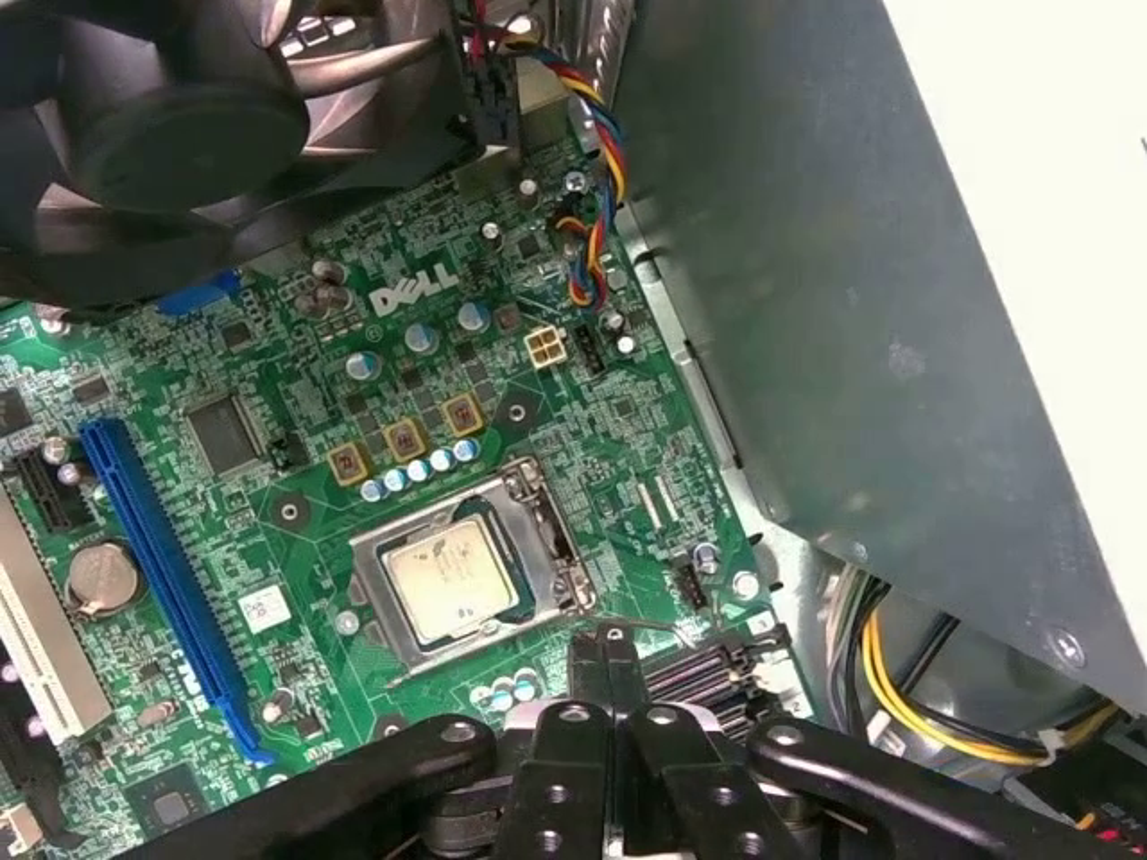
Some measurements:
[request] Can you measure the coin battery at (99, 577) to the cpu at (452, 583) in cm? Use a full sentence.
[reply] The estimated distance from the cpu at (452, 583) to the coin battery at (99, 577) is 10.4 cm.
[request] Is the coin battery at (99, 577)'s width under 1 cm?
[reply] No.
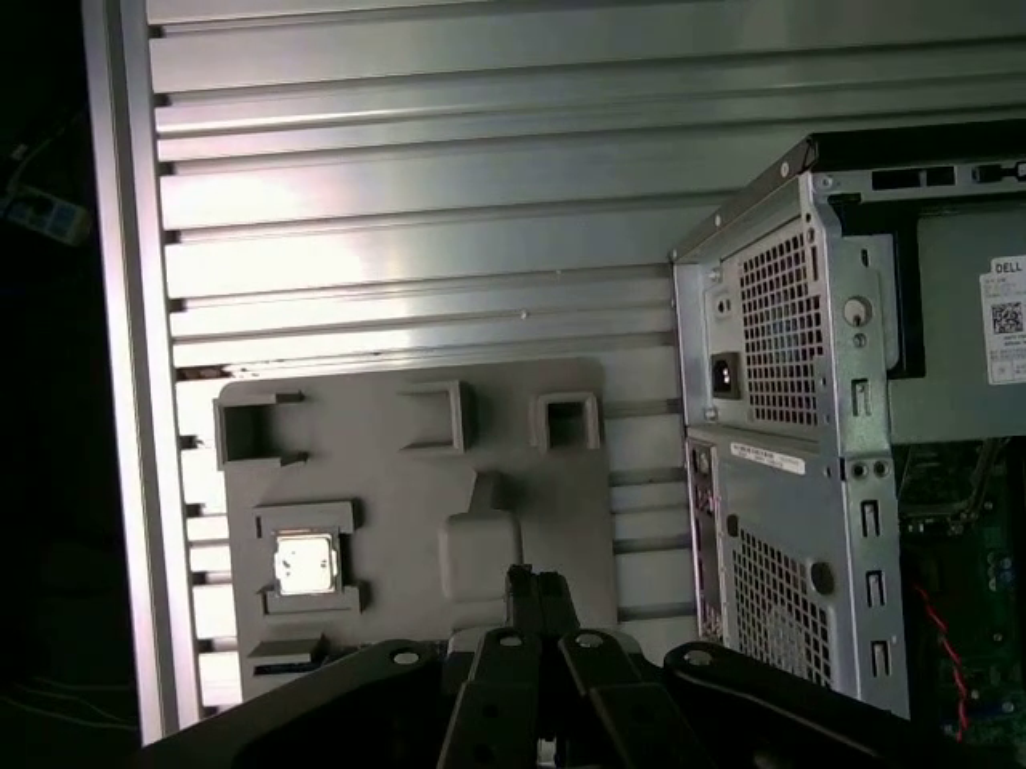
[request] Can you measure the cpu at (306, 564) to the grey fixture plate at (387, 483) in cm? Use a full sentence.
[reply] The estimated distance from the grey fixture plate at (387, 483) to the cpu at (306, 564) is 6.2 cm.
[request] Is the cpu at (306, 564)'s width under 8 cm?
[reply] Yes.
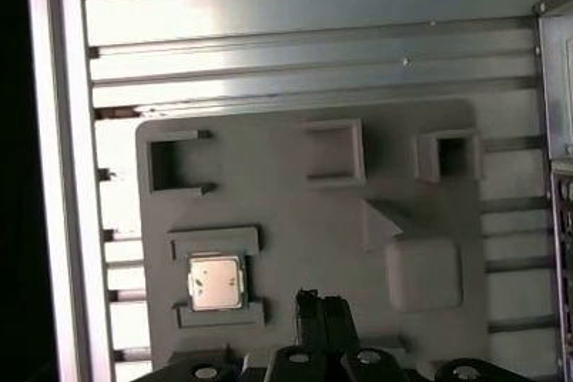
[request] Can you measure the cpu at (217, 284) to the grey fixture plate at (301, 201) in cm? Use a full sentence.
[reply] The estimated distance from the grey fixture plate at (301, 201) to the cpu at (217, 284) is 7.3 cm.
